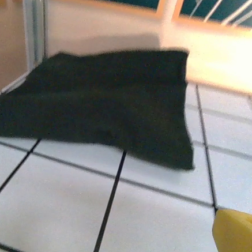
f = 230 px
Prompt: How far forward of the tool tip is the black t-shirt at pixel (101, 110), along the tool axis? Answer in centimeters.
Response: Approx. 17.7 centimeters.

